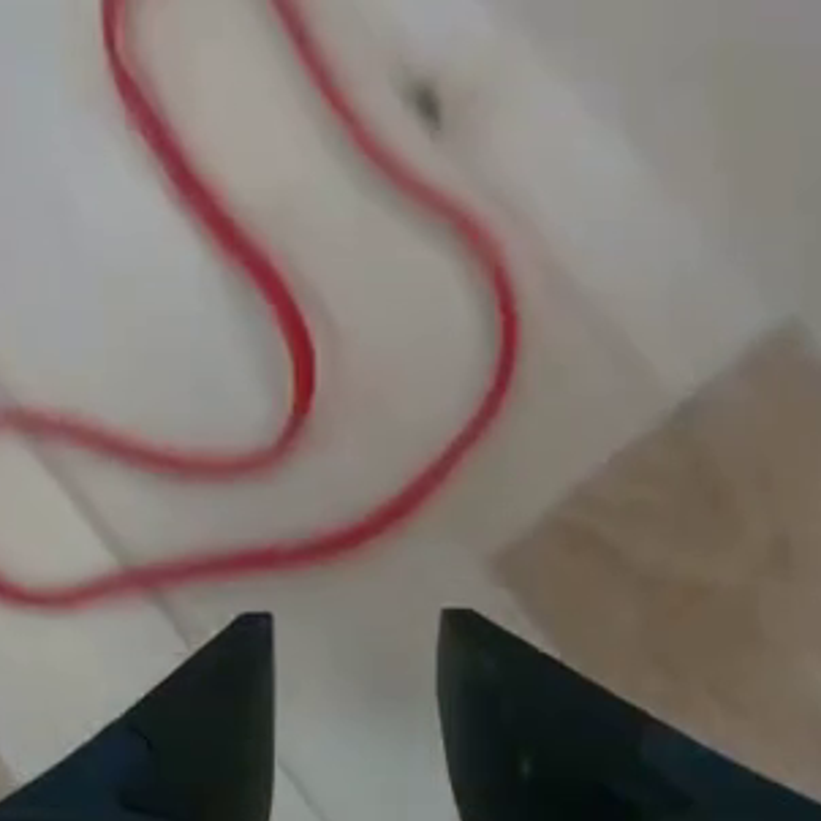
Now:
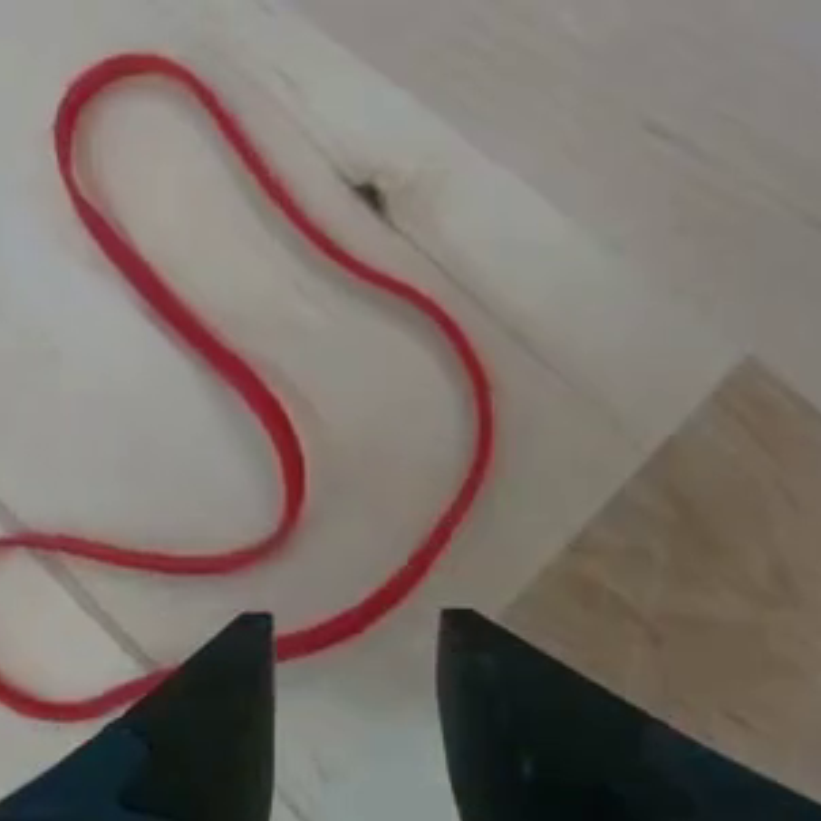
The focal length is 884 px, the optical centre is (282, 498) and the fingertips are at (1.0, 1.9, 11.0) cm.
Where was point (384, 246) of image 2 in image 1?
[432, 156]
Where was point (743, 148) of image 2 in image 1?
out of view
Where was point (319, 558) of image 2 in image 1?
[322, 469]
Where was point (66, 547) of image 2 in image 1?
[61, 433]
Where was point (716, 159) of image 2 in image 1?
[792, 106]
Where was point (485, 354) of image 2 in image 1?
[519, 282]
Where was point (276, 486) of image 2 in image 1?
[284, 391]
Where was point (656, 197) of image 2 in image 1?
[723, 139]
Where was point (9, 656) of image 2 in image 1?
out of view
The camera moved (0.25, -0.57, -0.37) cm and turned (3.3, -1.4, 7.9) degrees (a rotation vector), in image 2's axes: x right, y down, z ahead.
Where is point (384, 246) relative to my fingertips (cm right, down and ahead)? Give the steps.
In image 1: (432, 156)
Lens distortion: small
With the camera's turn undone = (432, 156) rotated by (-3.3, 1.4, -7.9) degrees = (407, 194)
Parallax in y = 194 - 246 = -52 px
Pixels from centre = 194 - 498 = -304 px
Depth = (focal length × move down - pixels from centre × move ahead) / parallax = (884 × (-0.57) - (-304) × (-0.37)) / (-52) = (-503.88 - 112.48) / (-52) = -616.36 / (-52) = 11.9 cm
Right of the camera = (x - centre x) × depth / focal length = (384 - 282) × 11.9 / 884 = 1.4 cm
Down from the camera = (y - centre y) × depth / focal length = (246 - 498) × 11.9 / 884 = -3.4 cm
From the fingertips = (right, down, depth) - fingertips = (1.4, -3.4, 11.9) - (1.0, 1.9, 11.0) = (0.4, -5.3, 0.9) cm
Between the fingers? no
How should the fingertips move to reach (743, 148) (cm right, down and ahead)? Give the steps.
In image 1: out of view, so can't triangulate
Estimated depth ≈ 9.8 cm
Right of the camera = (x - centre x) × depth / focal length = (743 - 282) × 9.8 / 884 = 5.1 cm
Down from the camera = (y - centre y) × depth / focal length = (148 - 498) × 9.8 / 884 = -3.9 cm
From the fingertips = (right, down, depth) - fingertips = (5.1, -3.9, 9.8) - (1.0, 1.9, 11.0) = (4.1, -5.8, -1.2) cm
Between the fingers? no
